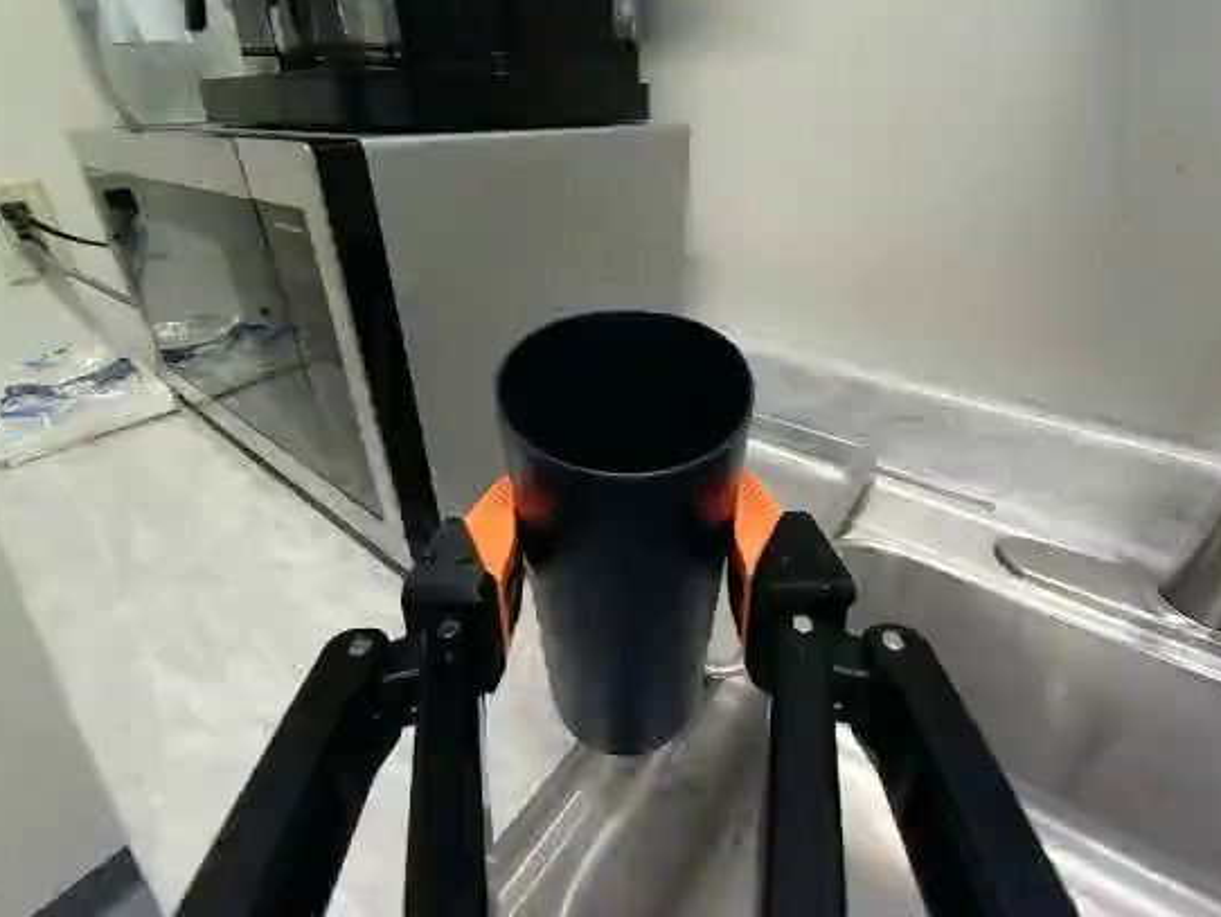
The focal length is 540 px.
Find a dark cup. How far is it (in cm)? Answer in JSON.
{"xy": [627, 408], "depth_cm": 19.9}
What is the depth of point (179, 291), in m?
0.489
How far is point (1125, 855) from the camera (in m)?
0.400
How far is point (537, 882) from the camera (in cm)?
26.3
